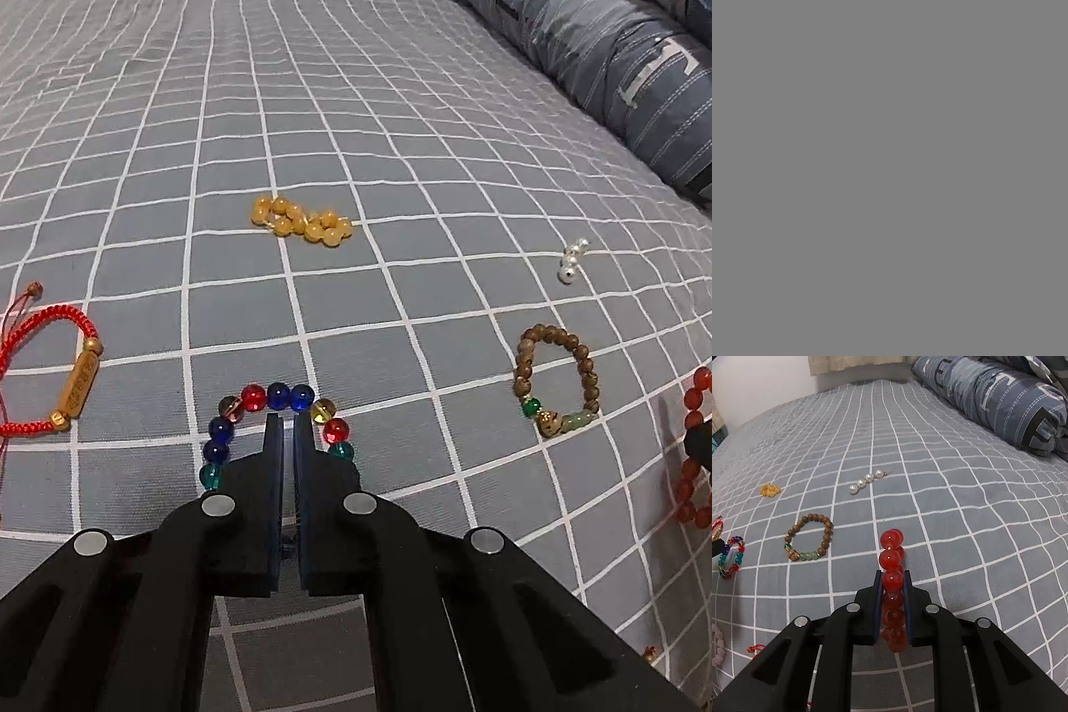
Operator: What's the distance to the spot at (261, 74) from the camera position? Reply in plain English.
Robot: It's roughly 13.2 inches from the lens.
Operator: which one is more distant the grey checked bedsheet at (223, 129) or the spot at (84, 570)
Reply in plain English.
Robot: It's the grey checked bedsheet at (223, 129).
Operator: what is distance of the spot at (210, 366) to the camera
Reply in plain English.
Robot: Estimated at 6.2 inches.
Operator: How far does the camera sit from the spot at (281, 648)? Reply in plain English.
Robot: Somewhere near 4.5 inches.
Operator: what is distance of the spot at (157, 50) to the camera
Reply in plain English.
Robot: Approximately 13.7 inches.
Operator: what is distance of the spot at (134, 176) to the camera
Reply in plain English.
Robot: It's roughly 8.5 inches from the lens.
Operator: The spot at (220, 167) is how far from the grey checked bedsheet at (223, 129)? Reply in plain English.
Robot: 2.3 inches or so.
